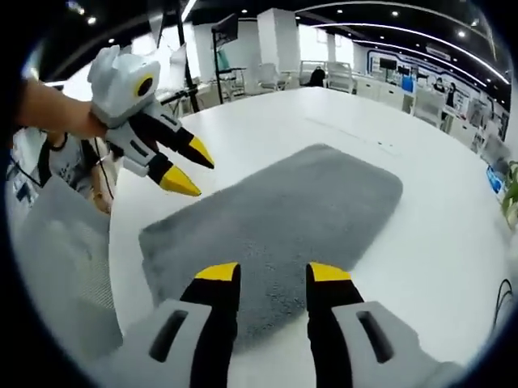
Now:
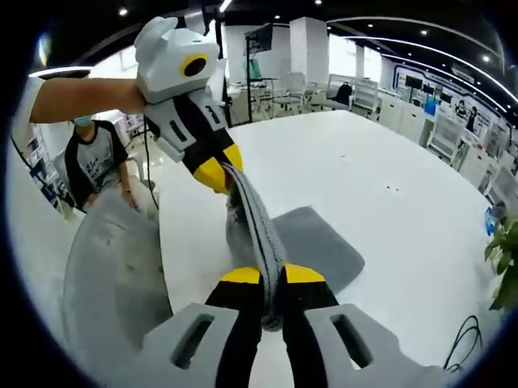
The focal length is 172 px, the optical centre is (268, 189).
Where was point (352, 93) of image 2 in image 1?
[326, 77]
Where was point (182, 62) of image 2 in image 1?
moved
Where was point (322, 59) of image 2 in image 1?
[292, 48]
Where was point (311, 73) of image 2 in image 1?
[282, 62]
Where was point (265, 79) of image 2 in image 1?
[234, 69]
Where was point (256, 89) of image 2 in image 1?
[226, 82]
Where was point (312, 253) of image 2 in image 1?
[292, 223]
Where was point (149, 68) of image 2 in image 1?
moved
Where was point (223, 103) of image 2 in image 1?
[187, 89]
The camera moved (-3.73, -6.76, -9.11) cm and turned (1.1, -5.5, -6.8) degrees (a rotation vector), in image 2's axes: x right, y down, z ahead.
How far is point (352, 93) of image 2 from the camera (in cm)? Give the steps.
Match in image 1: (326, 77)
Lens distortion: too large to triangulate
Depth ≈ 229.1 cm
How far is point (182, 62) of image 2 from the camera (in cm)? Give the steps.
Match in image 1: it moved, so can't triangulate
Depth ≈ 10.4 cm
